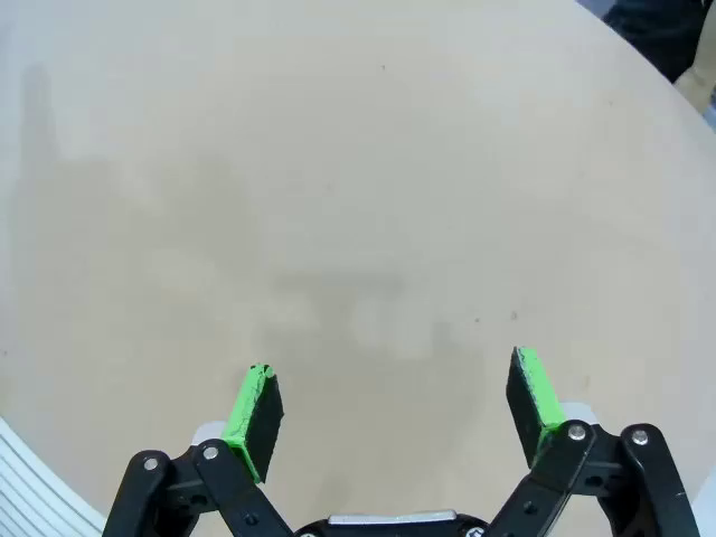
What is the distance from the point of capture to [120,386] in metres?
0.231

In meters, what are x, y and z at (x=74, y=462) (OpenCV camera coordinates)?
(-0.204, 0.134, 0.215)

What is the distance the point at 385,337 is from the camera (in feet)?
0.867

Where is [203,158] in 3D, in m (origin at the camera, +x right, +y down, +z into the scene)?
(-0.111, -0.084, 0.263)

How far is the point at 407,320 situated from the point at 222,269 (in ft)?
0.421

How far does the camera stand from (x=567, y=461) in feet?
0.253

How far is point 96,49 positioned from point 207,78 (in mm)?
127

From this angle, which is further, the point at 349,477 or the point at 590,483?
the point at 349,477

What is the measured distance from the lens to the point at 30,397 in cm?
21.6

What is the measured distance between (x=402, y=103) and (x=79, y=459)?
1.187 feet

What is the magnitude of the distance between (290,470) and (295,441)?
21mm

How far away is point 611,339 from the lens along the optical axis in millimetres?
293

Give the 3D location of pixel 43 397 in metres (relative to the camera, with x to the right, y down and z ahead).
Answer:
(-0.229, 0.088, 0.218)

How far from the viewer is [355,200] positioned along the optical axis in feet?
0.904

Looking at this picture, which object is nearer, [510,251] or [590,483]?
[590,483]

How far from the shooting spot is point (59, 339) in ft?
0.746

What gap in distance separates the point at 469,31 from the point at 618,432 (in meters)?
0.387

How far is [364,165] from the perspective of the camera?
0.281 metres

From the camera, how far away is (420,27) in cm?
31.1

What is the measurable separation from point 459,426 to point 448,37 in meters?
0.325
